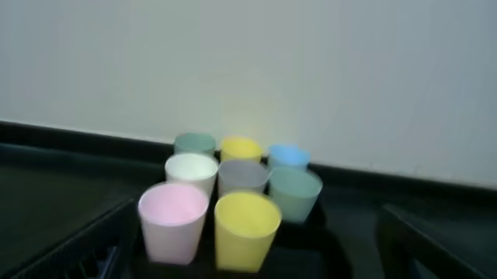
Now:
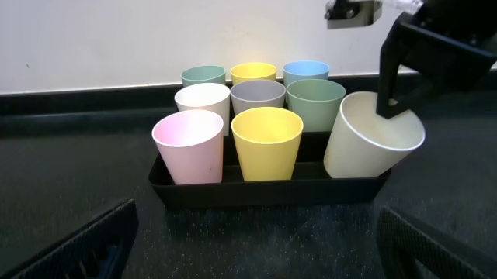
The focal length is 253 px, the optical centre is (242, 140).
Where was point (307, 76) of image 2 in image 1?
[289, 165]
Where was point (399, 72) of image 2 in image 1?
[369, 171]
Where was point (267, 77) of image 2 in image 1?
[253, 158]
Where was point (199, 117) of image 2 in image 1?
[185, 194]
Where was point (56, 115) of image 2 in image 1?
[36, 148]
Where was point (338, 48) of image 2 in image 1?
[319, 141]
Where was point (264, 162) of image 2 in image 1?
[239, 252]
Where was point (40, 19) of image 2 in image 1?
[53, 62]
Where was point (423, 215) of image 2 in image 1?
out of view
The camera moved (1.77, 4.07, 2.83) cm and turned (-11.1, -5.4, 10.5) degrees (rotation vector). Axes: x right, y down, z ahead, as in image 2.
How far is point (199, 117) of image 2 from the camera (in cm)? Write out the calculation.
Match in image 1: (185, 194)
Lens distortion: small
With the camera's turn undone = (185, 194) rotated by (11.1, 5.4, -10.5) degrees = (217, 151)
Disparity in y = 151 − 117 = 34 px
Pixels from centre = 151 − 140 = 11 px
Depth = (focal length × move down − pixels from centre × move ahead) / disparity = (253 × 4.07 − 11 × 2.83) / 34 = (1029.71 − 31.13) / 34 = 998.58 / 34 = 29.4 cm
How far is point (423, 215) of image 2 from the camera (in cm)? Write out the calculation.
Match in image 1: out of view, so can't triangulate
Depth ≈ 26.1 cm
